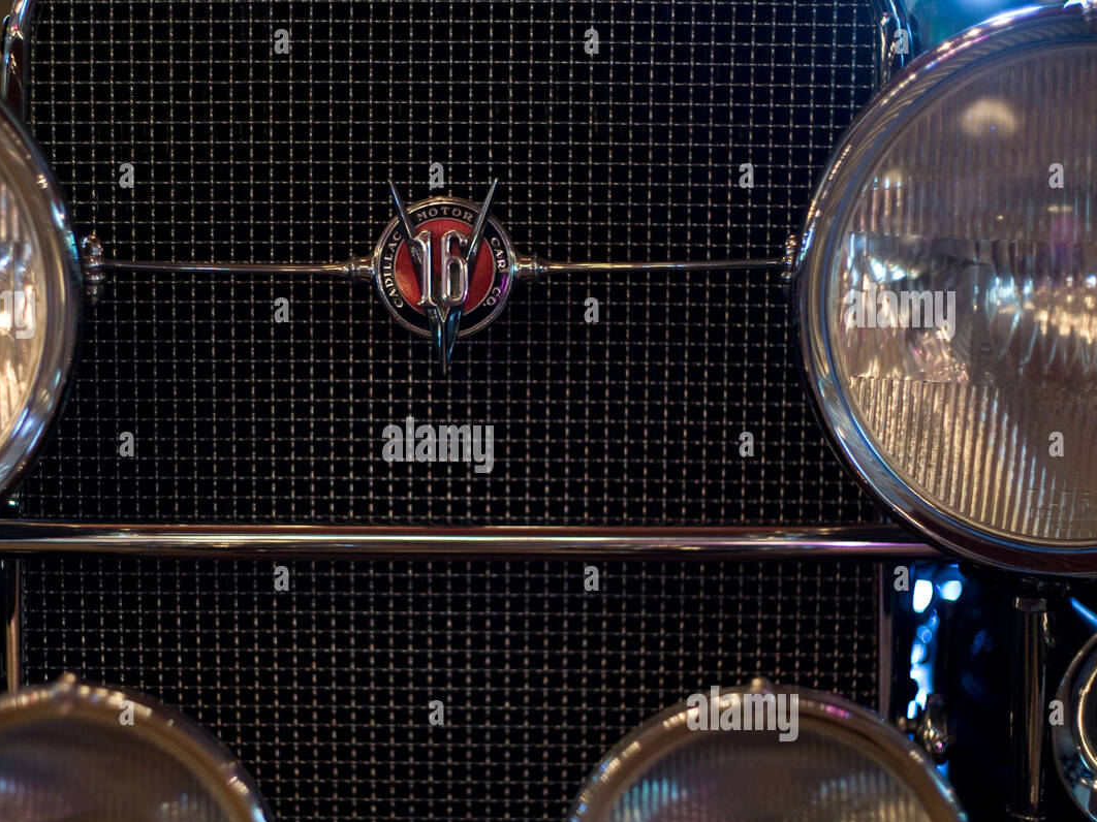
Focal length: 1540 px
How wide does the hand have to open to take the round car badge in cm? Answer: Roughly 8.4 cm
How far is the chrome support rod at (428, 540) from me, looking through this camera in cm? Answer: Roughly 92.3 cm
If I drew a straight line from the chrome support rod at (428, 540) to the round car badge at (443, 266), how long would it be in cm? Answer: Roughly 16.3 cm
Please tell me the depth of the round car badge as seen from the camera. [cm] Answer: Roughly 89.7 cm
